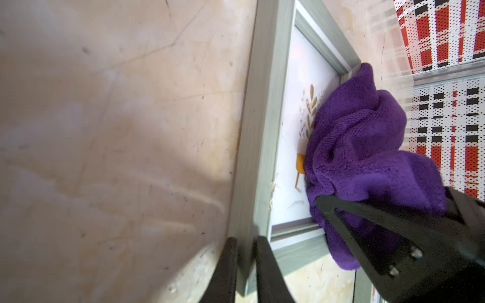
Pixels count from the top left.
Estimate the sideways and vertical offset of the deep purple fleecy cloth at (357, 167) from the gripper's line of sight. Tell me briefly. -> Move the gripper 7.9 cm to the right and 2.5 cm up.
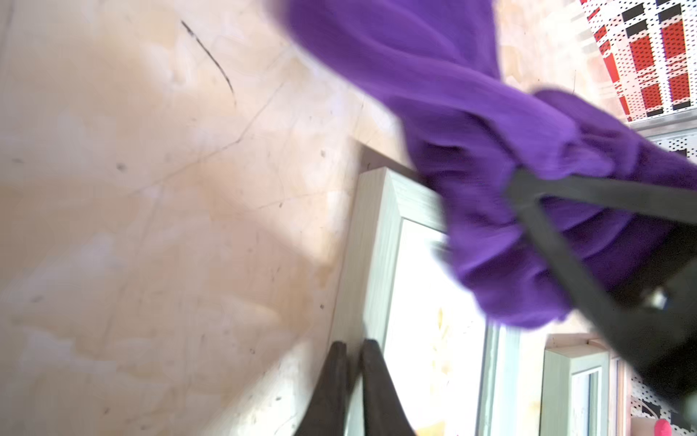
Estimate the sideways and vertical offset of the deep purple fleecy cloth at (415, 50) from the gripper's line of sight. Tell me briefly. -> Move the gripper 2.6 cm to the right and 9.9 cm up.
